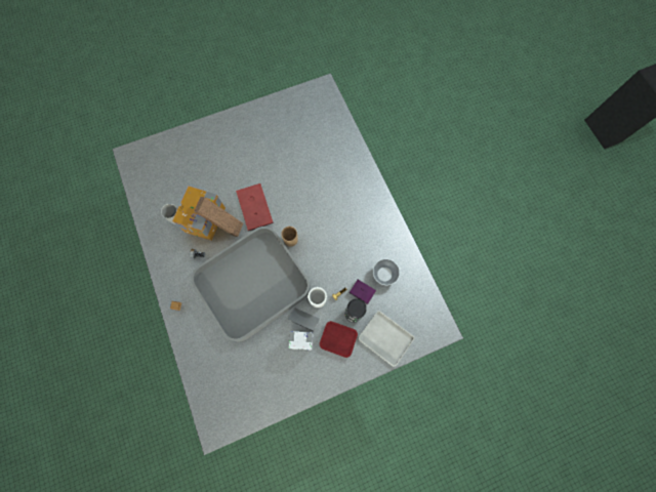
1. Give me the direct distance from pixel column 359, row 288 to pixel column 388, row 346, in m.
0.190
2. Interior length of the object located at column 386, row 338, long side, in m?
0.127
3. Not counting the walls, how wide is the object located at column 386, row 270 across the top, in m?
0.078
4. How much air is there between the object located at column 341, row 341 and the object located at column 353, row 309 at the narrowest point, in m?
0.017
